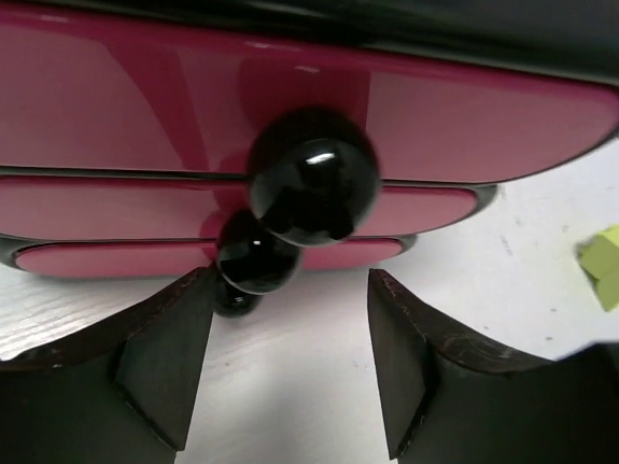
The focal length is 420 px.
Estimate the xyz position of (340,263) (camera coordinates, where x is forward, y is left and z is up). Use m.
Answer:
(0.229, -0.017, -0.017)

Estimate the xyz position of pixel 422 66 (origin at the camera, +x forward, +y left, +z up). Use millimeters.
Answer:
(81, -22, 32)

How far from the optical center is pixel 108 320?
0.10 m

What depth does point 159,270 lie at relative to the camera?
205 millimetres

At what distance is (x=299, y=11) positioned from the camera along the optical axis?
70 mm

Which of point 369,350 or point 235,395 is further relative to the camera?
point 369,350

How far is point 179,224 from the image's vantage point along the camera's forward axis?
0.15 m

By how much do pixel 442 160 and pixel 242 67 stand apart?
6.8cm

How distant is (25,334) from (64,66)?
0.567ft

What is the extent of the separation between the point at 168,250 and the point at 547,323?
261mm

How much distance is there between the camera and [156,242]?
0.17m

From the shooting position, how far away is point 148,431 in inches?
3.50

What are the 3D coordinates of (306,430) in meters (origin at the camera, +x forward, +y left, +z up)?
(0.222, 0.002, -0.104)

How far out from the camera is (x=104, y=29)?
66 millimetres

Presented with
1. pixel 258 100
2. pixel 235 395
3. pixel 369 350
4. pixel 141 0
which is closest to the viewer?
pixel 141 0

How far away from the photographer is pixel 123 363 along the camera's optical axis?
0.08 metres

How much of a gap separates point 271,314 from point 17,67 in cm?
18.3

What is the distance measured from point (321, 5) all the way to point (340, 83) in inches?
0.58

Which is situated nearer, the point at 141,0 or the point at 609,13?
the point at 141,0

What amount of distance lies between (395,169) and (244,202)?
48mm

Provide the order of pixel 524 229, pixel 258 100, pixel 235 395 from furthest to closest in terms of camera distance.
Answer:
pixel 524 229 > pixel 235 395 > pixel 258 100

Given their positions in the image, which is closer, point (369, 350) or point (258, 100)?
point (258, 100)

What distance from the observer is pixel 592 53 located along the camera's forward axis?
91 millimetres
